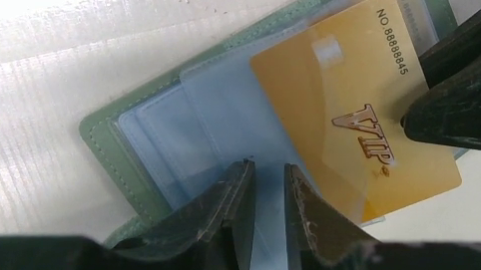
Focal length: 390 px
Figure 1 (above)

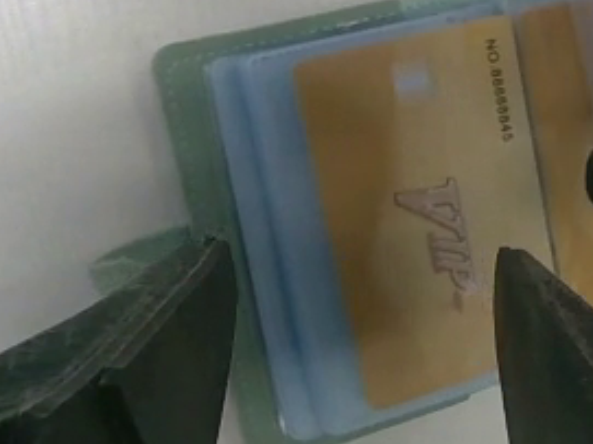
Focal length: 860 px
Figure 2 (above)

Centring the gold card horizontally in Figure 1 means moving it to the left.
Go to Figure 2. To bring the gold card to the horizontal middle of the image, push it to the left.
